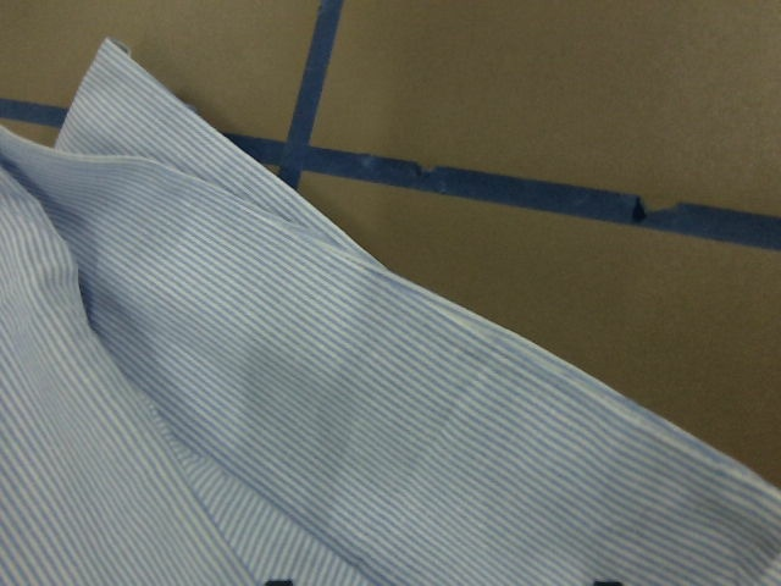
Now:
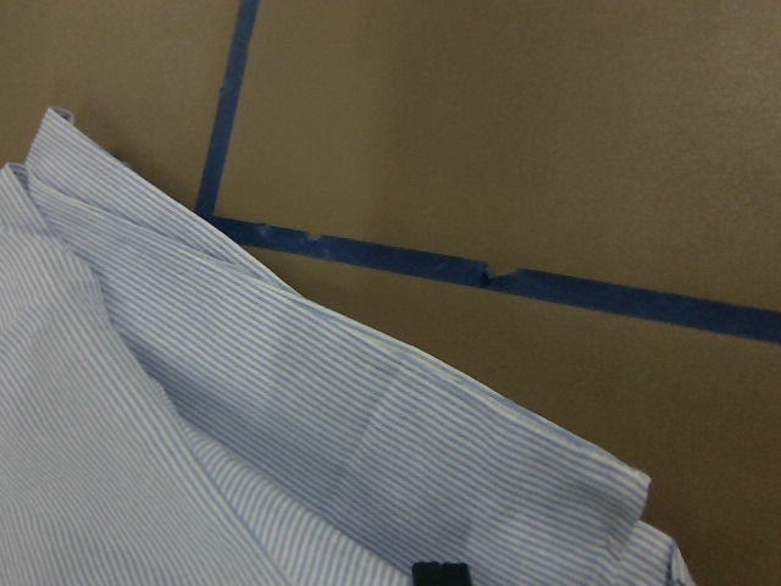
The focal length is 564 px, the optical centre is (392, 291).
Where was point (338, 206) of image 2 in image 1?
[457, 135]
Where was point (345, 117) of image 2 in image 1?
[467, 36]
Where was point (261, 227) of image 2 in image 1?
[365, 158]
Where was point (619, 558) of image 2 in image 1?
out of view
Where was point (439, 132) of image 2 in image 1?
[581, 50]
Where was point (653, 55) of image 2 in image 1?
out of view
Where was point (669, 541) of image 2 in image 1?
out of view
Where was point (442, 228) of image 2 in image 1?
[583, 158]
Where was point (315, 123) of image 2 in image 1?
[430, 43]
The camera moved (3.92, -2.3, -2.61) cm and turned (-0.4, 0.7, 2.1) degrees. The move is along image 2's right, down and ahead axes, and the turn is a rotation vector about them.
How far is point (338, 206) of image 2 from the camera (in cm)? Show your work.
In image 1: (457, 135)
Lens distortion: small
Corrected for the turn = (457, 135) rotated by (0.4, -0.7, -2.1) degrees = (444, 129)
Disparity in x = 444 - 338 = 106 px
Pixels from centre = 444 - 392 = 52 px
Depth = (focal length * move right - pixels from centre * move ahead) / disparity = (564 * 3.92 - 52 * (-2.61)) / 106 = (2210.88 - (-135.72)) / 106 = 2346.6 / 106 = 22.1 cm
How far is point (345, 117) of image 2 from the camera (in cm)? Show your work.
In image 1: (467, 36)
Lens distortion: small
Corrected for the turn = (467, 36) rotated by (0.4, -0.7, -2.1) degrees = (451, 29)
Disparity in x = 451 - 345 = 106 px
Pixels from centre = 451 - 392 = 59 px
Depth = (focal length * move right - pixels from centre * move ahead) / disparity = (564 * 3.92 - 59 * (-2.61)) / 106 = (2210.88 - (-153.99)) / 106 = 2364.87 / 106 = 22.3 cm
